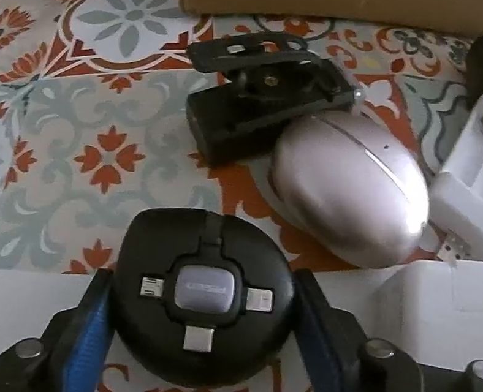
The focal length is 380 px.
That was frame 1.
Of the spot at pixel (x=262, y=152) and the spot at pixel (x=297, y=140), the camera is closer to the spot at pixel (x=297, y=140).
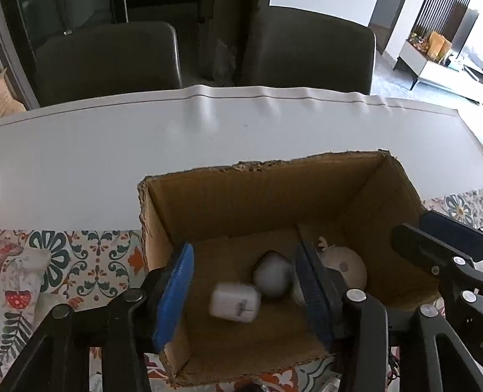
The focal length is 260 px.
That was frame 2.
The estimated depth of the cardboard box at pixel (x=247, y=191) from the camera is 21.8 cm.
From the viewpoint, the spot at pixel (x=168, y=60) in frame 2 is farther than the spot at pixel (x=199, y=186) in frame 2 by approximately 26.0 cm.
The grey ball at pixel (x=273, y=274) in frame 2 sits 27.3 cm from the camera.
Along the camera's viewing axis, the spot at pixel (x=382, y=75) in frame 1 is 18.1 cm out.
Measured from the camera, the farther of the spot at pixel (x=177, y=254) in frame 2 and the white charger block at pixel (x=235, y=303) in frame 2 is the white charger block at pixel (x=235, y=303) in frame 2.
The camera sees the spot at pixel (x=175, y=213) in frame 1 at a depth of 11.4 cm.
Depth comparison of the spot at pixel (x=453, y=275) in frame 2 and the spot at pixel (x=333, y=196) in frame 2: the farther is the spot at pixel (x=333, y=196) in frame 2.
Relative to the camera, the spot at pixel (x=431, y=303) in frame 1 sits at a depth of 9.9 cm.
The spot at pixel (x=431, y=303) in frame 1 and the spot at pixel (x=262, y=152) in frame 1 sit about 8.5 cm from each other.
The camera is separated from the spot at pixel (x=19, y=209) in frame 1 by 13.3 cm.
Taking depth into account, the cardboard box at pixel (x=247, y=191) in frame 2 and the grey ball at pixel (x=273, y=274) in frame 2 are 11.1 cm apart.
